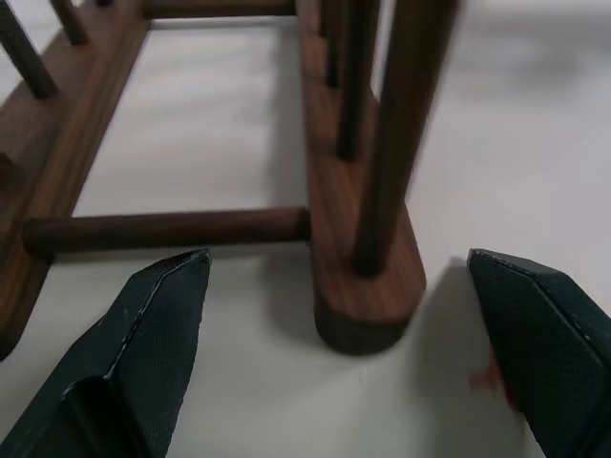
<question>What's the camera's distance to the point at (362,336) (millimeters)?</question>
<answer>The distance from the camera to the point at (362,336) is 84 mm.</answer>
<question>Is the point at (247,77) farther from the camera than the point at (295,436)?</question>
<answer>yes</answer>
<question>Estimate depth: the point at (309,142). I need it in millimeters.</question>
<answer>The point at (309,142) lies at roughly 109 mm from the camera.</answer>
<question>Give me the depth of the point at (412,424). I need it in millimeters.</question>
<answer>The point at (412,424) has a depth from the camera of 81 mm.</answer>
